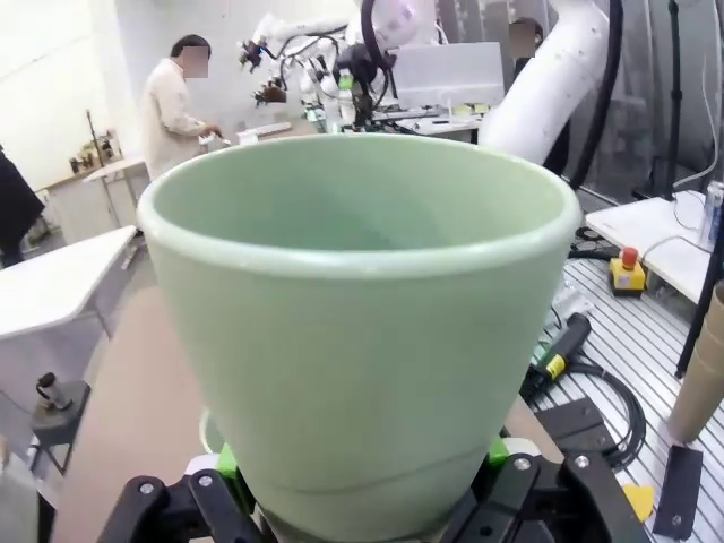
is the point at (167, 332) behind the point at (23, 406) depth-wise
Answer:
no
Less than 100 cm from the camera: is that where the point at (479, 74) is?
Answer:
no
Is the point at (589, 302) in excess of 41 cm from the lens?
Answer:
yes
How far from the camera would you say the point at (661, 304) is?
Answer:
approximately 74 cm
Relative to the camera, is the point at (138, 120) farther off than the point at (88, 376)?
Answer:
yes
